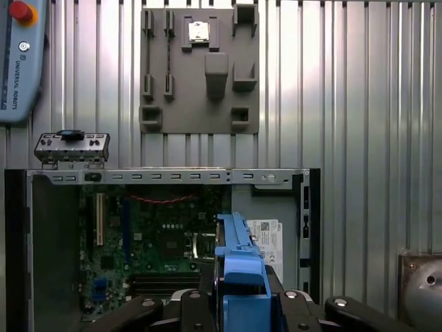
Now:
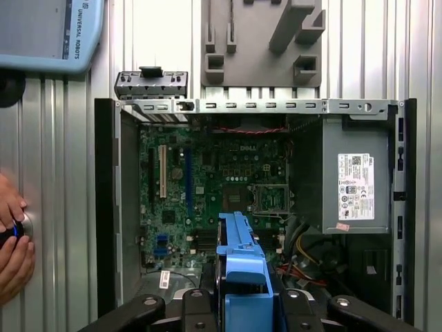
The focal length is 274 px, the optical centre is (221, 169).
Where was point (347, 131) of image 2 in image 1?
[255, 197]
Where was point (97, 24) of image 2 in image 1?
[35, 76]
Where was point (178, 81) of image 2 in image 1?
[97, 144]
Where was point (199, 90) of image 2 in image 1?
[139, 137]
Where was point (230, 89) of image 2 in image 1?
[169, 136]
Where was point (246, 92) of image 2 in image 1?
[186, 138]
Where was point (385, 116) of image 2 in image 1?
[289, 185]
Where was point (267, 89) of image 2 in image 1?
[206, 135]
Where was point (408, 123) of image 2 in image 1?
[312, 192]
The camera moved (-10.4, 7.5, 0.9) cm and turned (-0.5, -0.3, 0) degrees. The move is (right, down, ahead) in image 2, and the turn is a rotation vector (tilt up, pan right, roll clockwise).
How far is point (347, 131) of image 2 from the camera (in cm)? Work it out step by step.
In image 1: (255, 197)
Lens distortion: small
Without the rotation = (255, 197) rotated by (0.5, 0.3, 0) degrees = (256, 195)
Shift in x = 256 - 347 = -91 px
Pixels from centre = 256 - 221 = 35 px
Depth = (focal length * move right - pixels from centre * move ahead) / shift = (274 * (-10.4) - 35 * 0.9) / (-91) = (-2849.6 - 31.5) / (-91) = -2881.1 / (-91) = 31.7 cm
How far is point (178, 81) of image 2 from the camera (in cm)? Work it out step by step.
In image 1: (97, 144)
Lens distortion: small
Without the rotation = (97, 144) rotated by (0.5, 0.3, 0) degrees = (99, 142)
Shift in x = 99 - 178 = -79 px
Pixels from centre = 99 - 221 = -122 px
Depth = (focal length * move right - pixels from centre * move ahead) / shift = (274 * (-10.4) - (-122) * 0.9) / (-79) = (-2849.6 - (-109.8)) / (-79) = -2739.8 / (-79) = 34.7 cm
